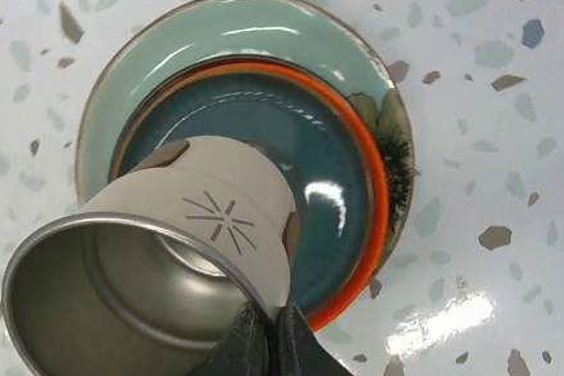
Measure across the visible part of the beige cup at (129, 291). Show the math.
True size ~ 10.1 cm
Edge pixels: (26, 361), (287, 185)
Size in the image = sqrt((287 - 26)**2 + (361 - 185)**2) = 315 px
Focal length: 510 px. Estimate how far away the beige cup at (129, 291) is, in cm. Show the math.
Depth = focal length * true size / size in the image = 510 * 10.1 / 315 = 16.4 cm
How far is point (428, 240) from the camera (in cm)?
30.7
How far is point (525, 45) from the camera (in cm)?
28.9
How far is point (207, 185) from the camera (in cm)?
14.2
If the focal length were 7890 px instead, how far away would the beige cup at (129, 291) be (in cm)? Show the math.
Depth = focal length * true size / size in the image = 7890 * 10.1 / 315 = 253.0 cm
